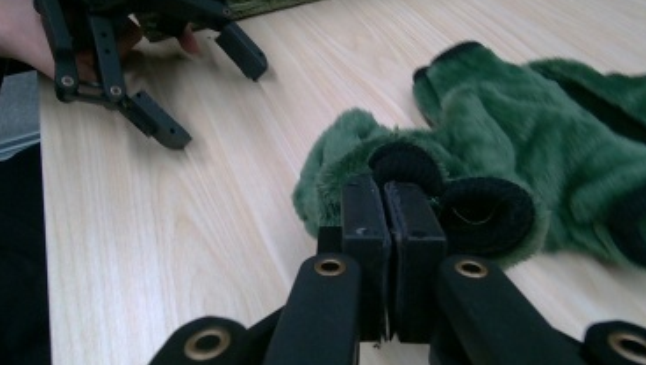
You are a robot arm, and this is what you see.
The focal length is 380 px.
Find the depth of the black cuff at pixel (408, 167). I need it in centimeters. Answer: 10.9 cm
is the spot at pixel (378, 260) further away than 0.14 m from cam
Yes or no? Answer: No
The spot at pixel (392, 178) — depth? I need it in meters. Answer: 0.111 m
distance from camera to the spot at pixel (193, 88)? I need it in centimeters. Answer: 29.4 cm
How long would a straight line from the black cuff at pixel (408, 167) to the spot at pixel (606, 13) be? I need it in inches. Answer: 14.3 in
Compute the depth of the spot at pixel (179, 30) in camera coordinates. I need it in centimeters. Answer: 28.8 cm
